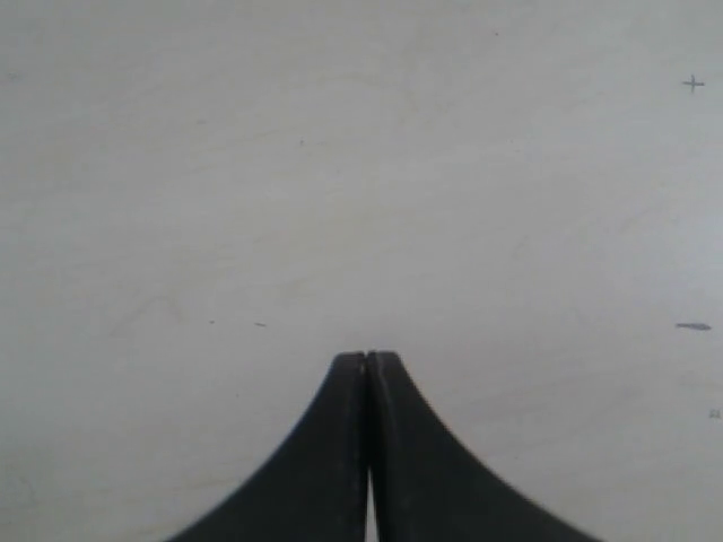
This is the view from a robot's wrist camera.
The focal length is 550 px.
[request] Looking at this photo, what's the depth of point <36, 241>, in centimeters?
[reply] 20.9 centimeters
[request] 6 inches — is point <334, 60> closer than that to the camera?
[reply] No
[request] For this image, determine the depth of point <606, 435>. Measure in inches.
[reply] 8.1 inches
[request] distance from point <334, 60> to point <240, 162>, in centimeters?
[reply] 6.1 centimeters
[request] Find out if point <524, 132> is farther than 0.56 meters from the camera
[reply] No
